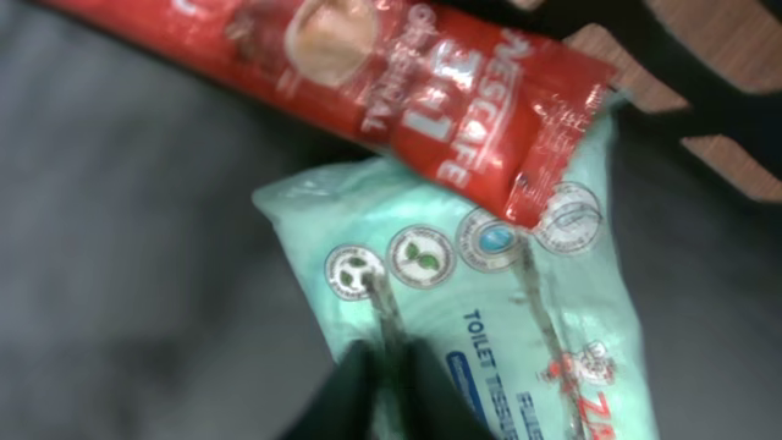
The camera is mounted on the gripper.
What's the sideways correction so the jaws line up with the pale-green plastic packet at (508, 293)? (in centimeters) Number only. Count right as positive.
2.5
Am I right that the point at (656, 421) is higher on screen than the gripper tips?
no
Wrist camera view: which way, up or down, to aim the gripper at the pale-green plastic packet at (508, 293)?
up
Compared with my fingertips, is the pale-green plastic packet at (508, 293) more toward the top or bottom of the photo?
top
